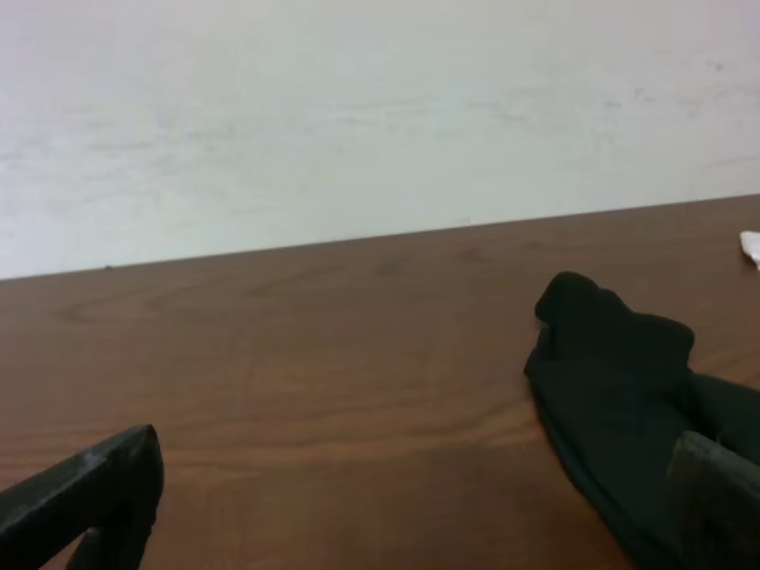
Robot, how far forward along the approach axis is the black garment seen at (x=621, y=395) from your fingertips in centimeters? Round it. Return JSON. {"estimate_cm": 18}
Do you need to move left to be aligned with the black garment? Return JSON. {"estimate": false}
